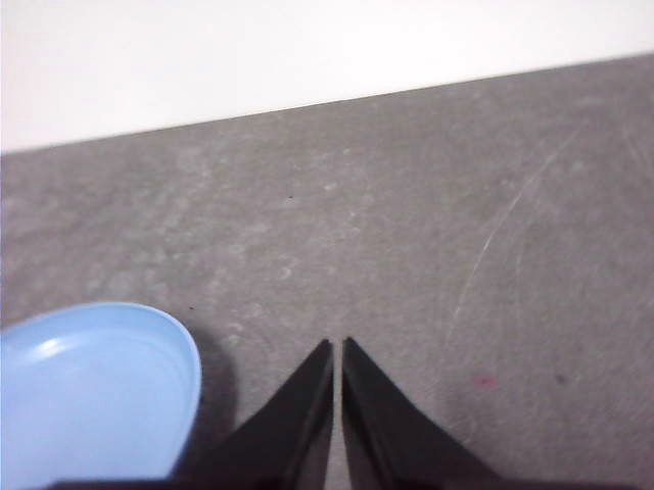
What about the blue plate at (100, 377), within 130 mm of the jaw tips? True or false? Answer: false
